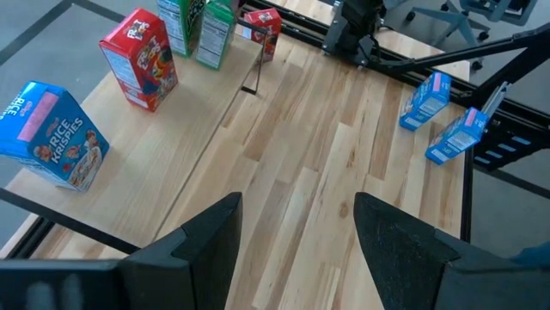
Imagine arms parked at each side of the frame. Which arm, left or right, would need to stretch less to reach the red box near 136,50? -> left
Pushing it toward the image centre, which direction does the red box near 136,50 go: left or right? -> right
